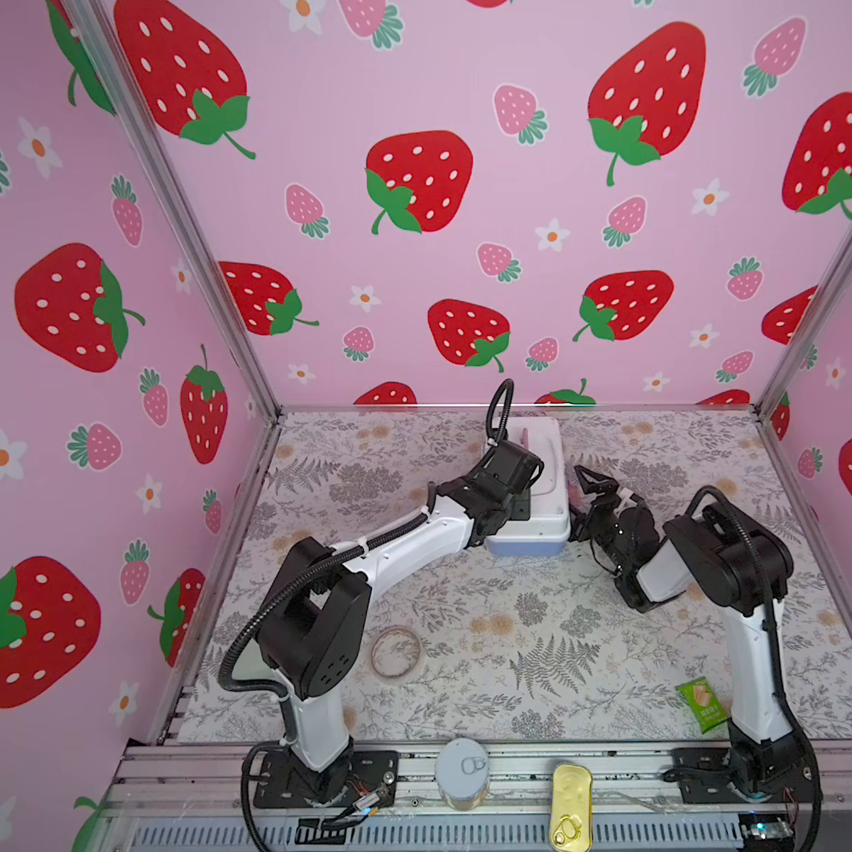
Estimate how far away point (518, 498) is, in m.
0.826
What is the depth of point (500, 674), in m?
0.857
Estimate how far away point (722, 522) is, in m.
0.683
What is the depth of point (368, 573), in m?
0.501
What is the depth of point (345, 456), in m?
1.155
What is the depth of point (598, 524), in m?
0.923
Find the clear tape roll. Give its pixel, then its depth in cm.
(394, 651), 88.2 cm
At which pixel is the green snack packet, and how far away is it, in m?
(708, 713), 0.801 m
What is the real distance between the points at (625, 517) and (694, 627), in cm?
25.3
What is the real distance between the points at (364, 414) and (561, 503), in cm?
55.9
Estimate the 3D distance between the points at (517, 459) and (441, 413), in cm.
57.3
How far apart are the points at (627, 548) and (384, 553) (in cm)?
46.1
